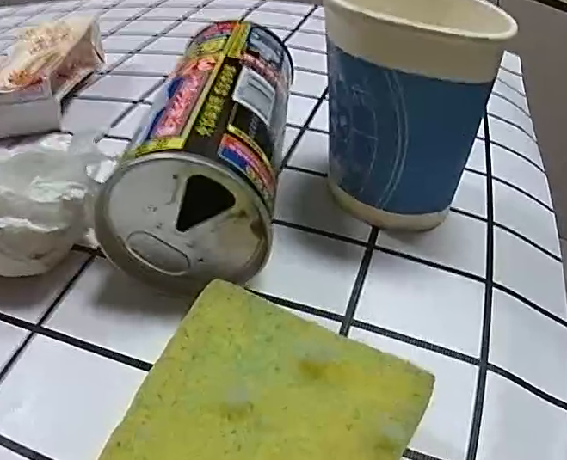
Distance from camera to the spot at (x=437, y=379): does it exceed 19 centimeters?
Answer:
No.
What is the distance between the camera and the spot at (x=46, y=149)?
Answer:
Approx. 15.4 centimeters.
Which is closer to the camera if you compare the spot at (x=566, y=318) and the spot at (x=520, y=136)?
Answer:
The spot at (x=566, y=318).
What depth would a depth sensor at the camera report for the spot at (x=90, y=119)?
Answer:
Approx. 26.7 centimeters.
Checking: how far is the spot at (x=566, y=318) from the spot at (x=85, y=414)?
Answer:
Approx. 17.2 centimeters.
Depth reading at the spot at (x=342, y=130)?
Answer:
Approx. 18.9 centimeters.
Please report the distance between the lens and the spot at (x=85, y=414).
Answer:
Approx. 13.2 centimeters.
